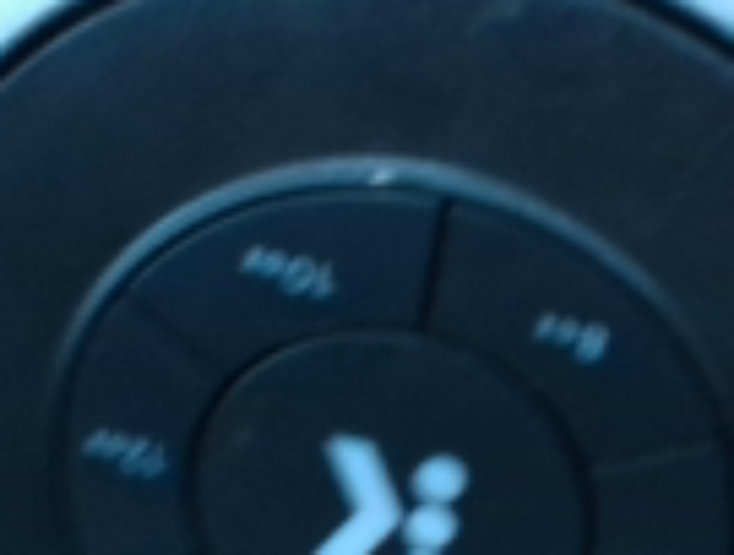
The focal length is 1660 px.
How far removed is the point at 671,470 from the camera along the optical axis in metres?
0.150

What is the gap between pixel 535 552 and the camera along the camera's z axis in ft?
0.512

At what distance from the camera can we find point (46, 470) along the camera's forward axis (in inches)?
6.50

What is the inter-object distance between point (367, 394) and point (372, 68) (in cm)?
3.1

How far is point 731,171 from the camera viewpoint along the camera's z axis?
0.457 ft

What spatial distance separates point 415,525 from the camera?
15.8 centimetres

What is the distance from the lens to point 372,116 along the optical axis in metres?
0.144

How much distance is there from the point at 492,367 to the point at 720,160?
0.091 feet

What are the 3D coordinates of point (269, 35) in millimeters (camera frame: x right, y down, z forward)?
(-8, -21, 143)

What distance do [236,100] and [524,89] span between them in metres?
0.025

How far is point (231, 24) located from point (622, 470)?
53mm

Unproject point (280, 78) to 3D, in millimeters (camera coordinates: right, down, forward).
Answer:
(-8, -17, 144)

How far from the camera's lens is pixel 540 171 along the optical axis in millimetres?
142

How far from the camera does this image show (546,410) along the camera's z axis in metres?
0.150

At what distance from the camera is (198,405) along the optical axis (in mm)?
158

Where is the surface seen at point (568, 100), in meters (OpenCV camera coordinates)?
(0.017, -0.015, 0.140)

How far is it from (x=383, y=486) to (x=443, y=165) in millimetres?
33
